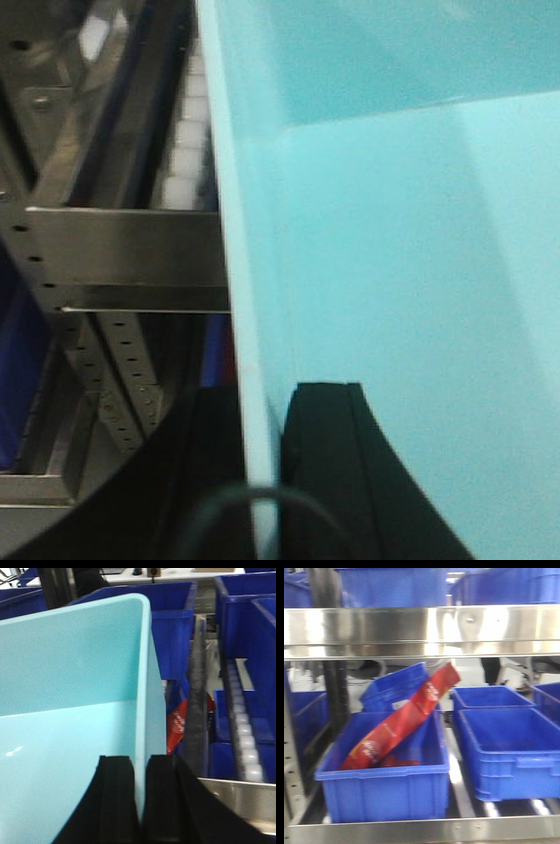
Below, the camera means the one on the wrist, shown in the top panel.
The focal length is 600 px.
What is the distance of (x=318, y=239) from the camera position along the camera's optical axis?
0.218 meters

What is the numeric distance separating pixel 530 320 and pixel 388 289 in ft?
0.157

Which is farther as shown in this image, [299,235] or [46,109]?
[46,109]

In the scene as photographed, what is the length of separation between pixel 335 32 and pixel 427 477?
0.151 m

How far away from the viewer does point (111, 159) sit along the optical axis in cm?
43.1

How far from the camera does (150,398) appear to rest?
83.5 cm

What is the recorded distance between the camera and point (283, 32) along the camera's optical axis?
204 mm

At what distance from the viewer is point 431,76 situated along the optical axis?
225 millimetres

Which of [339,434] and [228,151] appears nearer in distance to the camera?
[339,434]

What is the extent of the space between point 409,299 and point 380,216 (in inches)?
1.26

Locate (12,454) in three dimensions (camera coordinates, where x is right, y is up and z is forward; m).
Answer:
(-0.369, -0.240, 0.828)

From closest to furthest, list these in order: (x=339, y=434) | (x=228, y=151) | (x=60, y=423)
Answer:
(x=339, y=434) < (x=228, y=151) < (x=60, y=423)

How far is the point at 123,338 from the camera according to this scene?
27.89 inches

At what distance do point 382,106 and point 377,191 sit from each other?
37mm

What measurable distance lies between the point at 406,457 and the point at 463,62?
142 millimetres

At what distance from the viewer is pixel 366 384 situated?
20.4cm

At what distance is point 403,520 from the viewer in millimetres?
73

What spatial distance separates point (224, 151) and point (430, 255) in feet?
0.368

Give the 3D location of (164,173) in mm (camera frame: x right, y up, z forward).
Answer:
(-85, 79, 436)

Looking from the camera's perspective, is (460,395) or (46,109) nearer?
(460,395)

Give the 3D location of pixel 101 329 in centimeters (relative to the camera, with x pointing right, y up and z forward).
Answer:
(-20.2, -5.6, 67.3)

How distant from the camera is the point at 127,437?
0.942 m

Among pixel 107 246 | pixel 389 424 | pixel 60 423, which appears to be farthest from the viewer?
pixel 60 423
